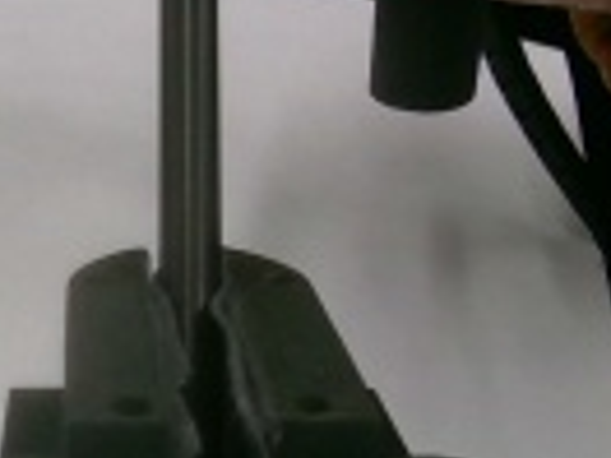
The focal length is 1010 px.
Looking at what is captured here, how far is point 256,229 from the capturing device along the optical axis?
31.1 centimetres

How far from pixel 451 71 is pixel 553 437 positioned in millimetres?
93

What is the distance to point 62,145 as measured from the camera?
319 mm

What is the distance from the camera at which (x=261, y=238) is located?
307mm

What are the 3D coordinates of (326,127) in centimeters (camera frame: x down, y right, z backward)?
(-3.8, 0.6, -38.7)

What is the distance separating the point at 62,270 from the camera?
0.263m

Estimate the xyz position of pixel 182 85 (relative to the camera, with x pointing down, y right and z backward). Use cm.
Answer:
(-1.4, -1.2, -9.9)

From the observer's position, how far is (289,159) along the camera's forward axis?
0.355m

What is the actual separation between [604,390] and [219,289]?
20.8 centimetres

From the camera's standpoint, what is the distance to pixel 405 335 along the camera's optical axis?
0.933ft

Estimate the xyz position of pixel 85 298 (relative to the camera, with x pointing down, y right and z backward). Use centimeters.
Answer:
(0.7, -2.1, -9.5)

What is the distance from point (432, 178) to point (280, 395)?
29.7 centimetres

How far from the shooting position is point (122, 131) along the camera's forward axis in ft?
1.112

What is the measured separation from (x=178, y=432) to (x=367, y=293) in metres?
0.220

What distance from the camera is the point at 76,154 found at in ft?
1.043

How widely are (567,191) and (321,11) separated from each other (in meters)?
0.168

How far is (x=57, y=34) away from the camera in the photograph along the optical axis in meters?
0.393
